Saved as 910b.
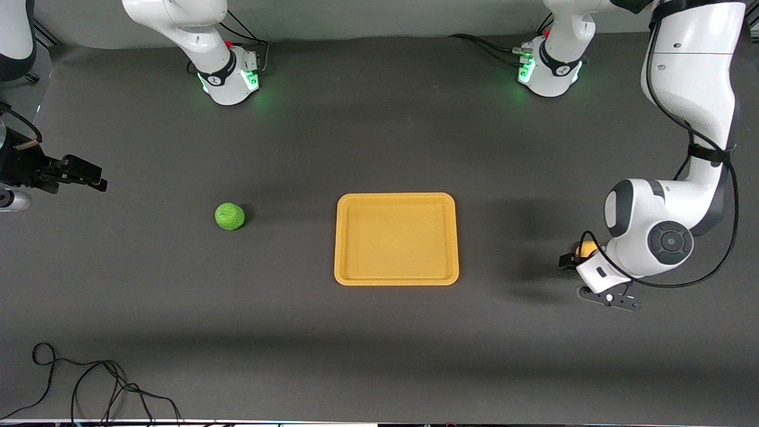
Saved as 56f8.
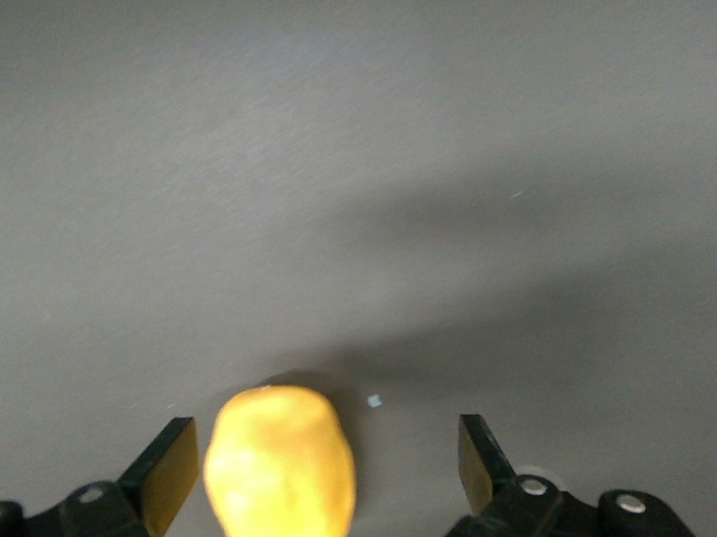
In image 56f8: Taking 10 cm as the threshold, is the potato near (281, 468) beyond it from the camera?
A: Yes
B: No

A

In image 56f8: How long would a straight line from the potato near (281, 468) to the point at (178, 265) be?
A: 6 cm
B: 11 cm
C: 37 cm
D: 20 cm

B

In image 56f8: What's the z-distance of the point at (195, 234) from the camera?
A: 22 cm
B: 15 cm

A

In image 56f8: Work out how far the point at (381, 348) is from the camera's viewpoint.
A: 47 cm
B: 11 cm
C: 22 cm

C

